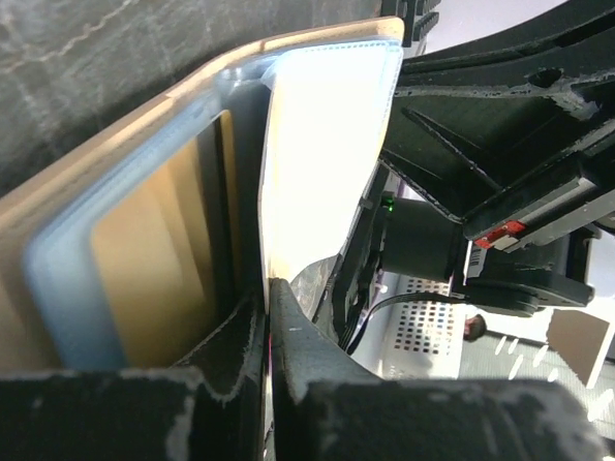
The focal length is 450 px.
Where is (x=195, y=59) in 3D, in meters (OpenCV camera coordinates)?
(-0.026, -0.040, 0.103)

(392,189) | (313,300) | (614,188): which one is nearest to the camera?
(614,188)

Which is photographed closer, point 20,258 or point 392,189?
point 20,258

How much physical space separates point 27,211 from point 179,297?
0.169 ft

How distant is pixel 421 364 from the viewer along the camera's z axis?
647 mm

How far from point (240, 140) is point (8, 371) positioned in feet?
0.255

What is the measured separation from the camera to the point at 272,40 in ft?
0.406

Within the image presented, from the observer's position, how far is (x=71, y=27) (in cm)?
6.8

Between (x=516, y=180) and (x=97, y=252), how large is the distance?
158mm

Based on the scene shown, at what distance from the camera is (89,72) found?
74 millimetres

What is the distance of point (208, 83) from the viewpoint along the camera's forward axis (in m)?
0.100

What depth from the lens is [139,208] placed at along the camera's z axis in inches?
3.45

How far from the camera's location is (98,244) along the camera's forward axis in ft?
0.257

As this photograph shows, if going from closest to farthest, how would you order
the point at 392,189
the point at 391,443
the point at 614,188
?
the point at 391,443 → the point at 614,188 → the point at 392,189

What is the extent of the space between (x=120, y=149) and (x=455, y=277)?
30.5 centimetres

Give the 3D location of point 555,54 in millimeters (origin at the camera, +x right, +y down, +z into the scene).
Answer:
(83, -59, 155)

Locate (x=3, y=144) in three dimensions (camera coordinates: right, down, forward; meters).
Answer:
(-0.044, -0.012, 0.061)

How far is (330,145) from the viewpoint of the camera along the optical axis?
16.1 centimetres

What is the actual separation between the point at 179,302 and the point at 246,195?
1.50 inches

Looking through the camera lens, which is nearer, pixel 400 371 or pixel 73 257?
pixel 73 257

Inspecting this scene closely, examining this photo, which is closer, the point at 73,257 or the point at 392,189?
the point at 73,257

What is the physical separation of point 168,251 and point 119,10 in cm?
5.1

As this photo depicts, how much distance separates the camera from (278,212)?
0.148 metres
